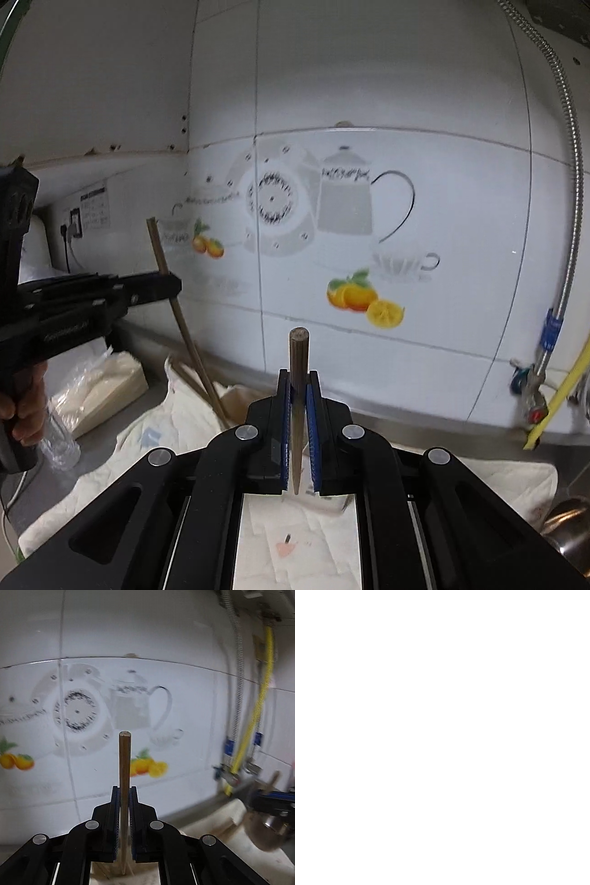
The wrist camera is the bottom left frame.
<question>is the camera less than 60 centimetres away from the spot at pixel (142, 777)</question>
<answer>yep</answer>
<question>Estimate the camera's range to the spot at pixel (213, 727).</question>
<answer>39.9 centimetres</answer>
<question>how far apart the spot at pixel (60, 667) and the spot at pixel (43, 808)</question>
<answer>25.3 centimetres</answer>
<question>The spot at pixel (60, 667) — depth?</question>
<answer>21.6 centimetres</answer>
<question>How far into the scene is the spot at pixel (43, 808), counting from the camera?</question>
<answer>25.6 centimetres</answer>
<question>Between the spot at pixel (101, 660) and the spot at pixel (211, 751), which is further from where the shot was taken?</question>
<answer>the spot at pixel (211, 751)</answer>
